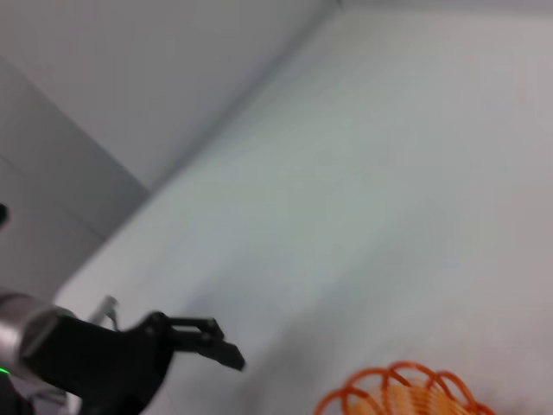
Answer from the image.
(1) What's the depth of the surface at (499,166) in this frame? Answer in a sentence.
Solution: The camera's distance to the surface at (499,166) comes out to 40.1 centimetres.
(2) At what distance from the camera does the surface at (171,111) appear? Answer in a sentence.
Solution: The estimated depth of the surface at (171,111) from the camera is 73.1 centimetres.
(3) I'm checking: the surface at (301,37) further than 100 centimetres from the camera? (Y/N)
Solution: N
(4) How far away from the viewer does the surface at (214,273) sit? Answer in a sentence.
Solution: The image puts the surface at (214,273) at a depth of 53.5 centimetres.
